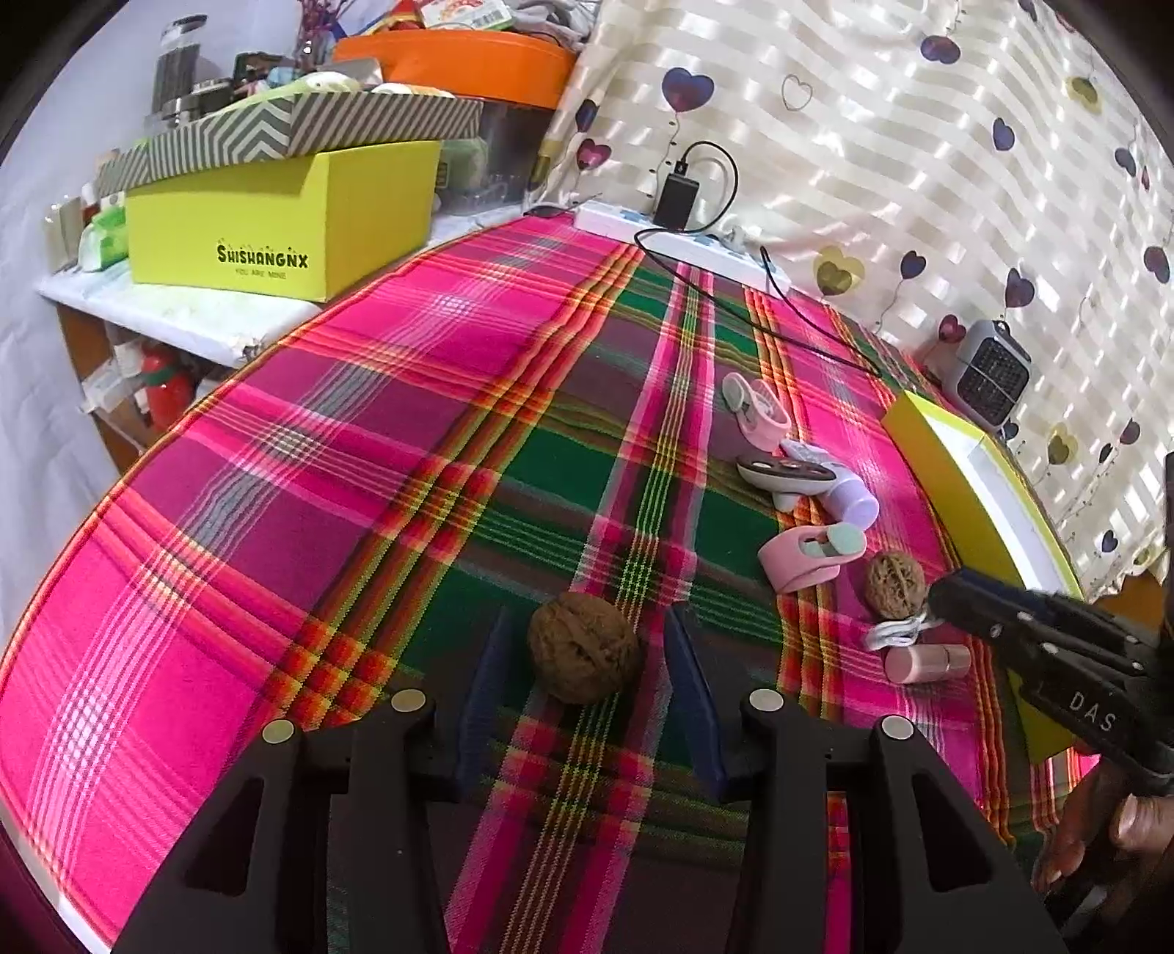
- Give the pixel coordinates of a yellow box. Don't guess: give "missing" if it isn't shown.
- (x=279, y=221)
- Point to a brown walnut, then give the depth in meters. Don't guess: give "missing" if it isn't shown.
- (x=584, y=648), 0.106m
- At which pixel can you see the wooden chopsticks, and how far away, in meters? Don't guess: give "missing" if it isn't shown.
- missing
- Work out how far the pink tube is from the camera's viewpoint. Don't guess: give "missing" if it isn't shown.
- 0.135m
